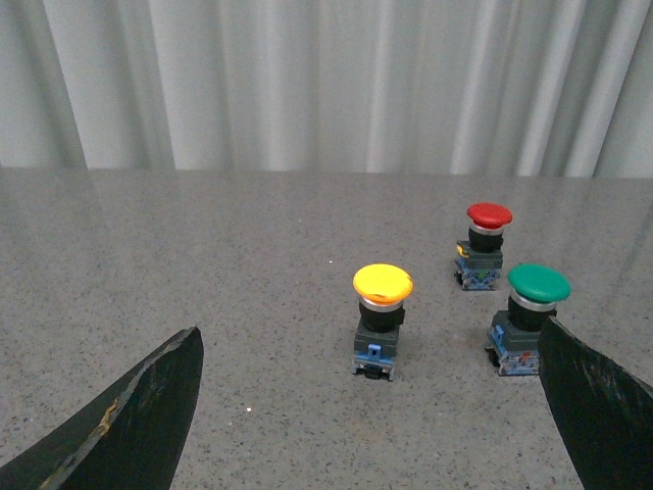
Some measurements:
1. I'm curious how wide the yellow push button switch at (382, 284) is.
1.5 inches
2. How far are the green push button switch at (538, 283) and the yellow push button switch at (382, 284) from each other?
4.0 inches
